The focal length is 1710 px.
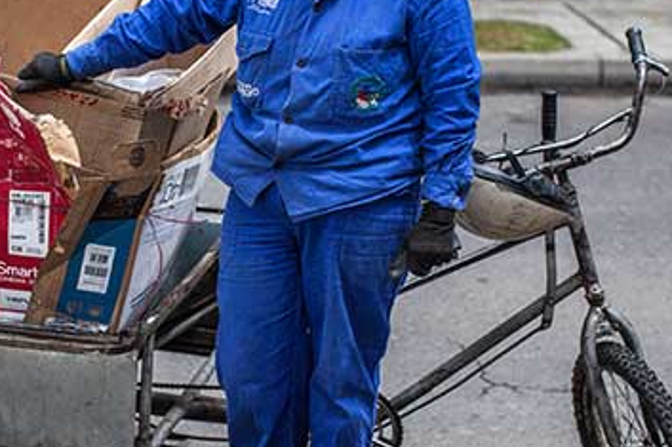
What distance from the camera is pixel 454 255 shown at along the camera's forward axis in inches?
155

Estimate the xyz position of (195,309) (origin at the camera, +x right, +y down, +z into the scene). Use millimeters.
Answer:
(-394, 240, 4782)

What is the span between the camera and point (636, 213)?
8.41 m

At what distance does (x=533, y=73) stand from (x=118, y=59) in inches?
321

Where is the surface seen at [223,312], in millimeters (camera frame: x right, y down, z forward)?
(-266, 212, 4054)

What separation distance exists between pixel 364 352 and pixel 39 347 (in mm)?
811

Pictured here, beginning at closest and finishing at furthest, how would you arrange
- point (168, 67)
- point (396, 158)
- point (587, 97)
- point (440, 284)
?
point (396, 158) → point (168, 67) → point (440, 284) → point (587, 97)

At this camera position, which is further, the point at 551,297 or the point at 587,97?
the point at 587,97

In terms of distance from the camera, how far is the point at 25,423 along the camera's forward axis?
428cm

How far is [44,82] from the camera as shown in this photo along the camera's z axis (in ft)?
13.8

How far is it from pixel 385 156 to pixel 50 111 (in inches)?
37.3

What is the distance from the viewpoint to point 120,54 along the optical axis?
4.15 meters

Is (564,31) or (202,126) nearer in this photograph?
(202,126)

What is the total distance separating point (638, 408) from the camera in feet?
14.9

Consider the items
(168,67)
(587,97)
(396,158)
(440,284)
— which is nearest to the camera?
(396,158)

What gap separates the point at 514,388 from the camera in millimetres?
6008

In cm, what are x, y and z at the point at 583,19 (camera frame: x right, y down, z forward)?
(201, -166, 1406)

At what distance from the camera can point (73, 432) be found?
4252 millimetres

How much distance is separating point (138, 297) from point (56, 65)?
666mm

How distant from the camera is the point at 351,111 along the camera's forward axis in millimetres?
3874

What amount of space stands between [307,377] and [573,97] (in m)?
8.02

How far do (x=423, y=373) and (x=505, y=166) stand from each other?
4.82ft

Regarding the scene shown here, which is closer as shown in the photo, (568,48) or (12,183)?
(12,183)
